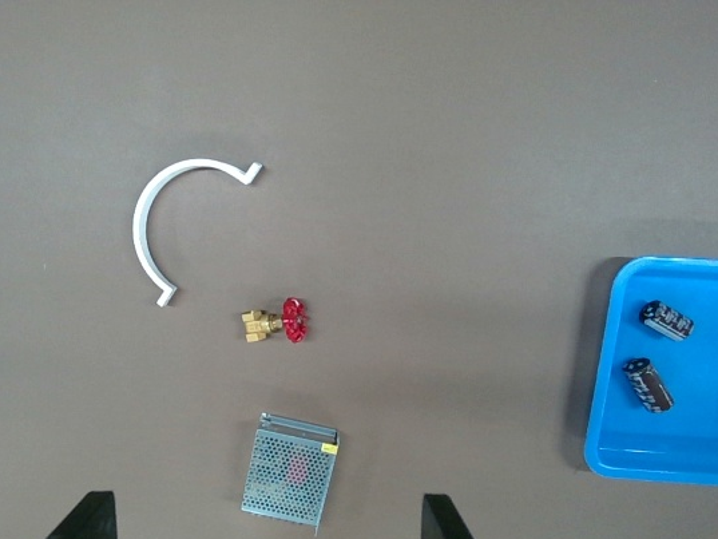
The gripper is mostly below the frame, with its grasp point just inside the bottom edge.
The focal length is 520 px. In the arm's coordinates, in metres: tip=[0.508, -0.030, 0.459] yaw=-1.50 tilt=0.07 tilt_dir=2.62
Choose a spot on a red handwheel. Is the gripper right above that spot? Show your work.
Red handwheel: at (294, 321)
Going straight down, the gripper lands at: (308, 321)
Gap right in the picture: about -0.014 m
Gap up in the picture: about 0.006 m
Picture right, in the arm's axes = (cos(yaw), sin(yaw)) = (cos(-1.50), sin(-1.50)) = (0.071, -0.997)
Picture up, in the arm's axes = (-sin(yaw), cos(yaw)) = (0.997, 0.071)
Move = gap right * picture right + gap up * picture up = -0.014 * (0.071, -0.997) + 0.006 * (0.997, 0.071) = (0.005, 0.014) m
New position = tip + move = (0.508, -0.030) + (0.005, 0.014) = (0.513, -0.016) m
Distance to move = sqrt(0.005^2 + 0.014^2) = 0.015 m
Lined up (within 0.02 m)? 0.015 < 0.02, so yes
